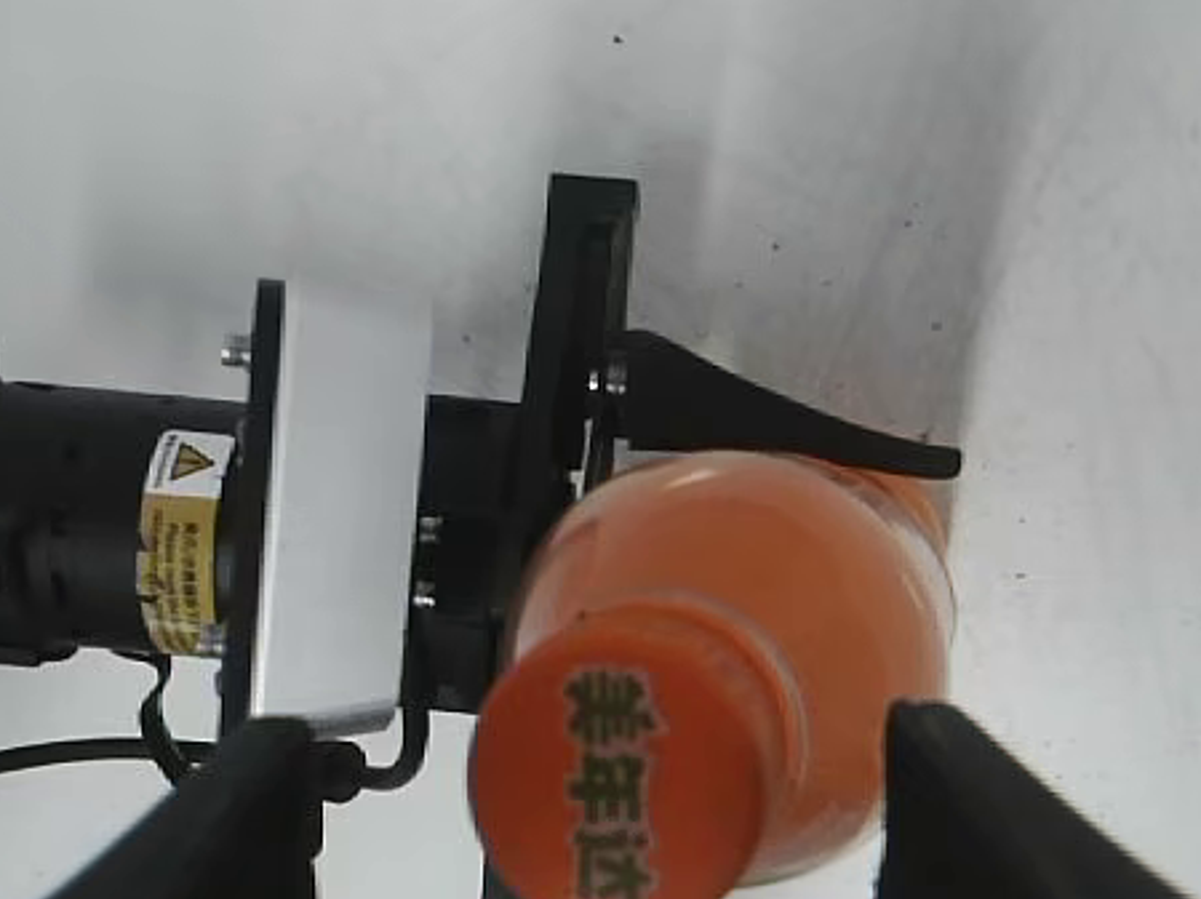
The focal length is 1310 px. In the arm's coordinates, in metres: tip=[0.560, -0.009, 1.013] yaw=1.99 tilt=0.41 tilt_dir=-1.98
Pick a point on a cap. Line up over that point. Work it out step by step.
Cap: at (612, 772)
Going straight down, the gripper lands at: (599, 812)
Error right in the image ≈ 0.001 m
Error up in the image ≈ 0.004 m
Image right, in the arm's axes = (cos(yaw), sin(yaw)) = (cos(1.99), sin(1.99)) = (-0.407, 0.913)
Image up, in the arm's axes = (-sin(yaw), cos(yaw)) = (-0.913, -0.407)
Move = error right × image right + error up × image up = 0.001 × (-0.407, 0.913) + 0.004 × (-0.913, -0.407) = (-0.004, -0.001) m
Target = tip + move = (0.560, -0.009) + (-0.004, -0.001) = (0.556, -0.010) m
Length of the move = √((-0.004)² + (-0.001)²) = 0.004 m
Already lined up (within 0.02 m)? 0.004 < 0.02, so yes
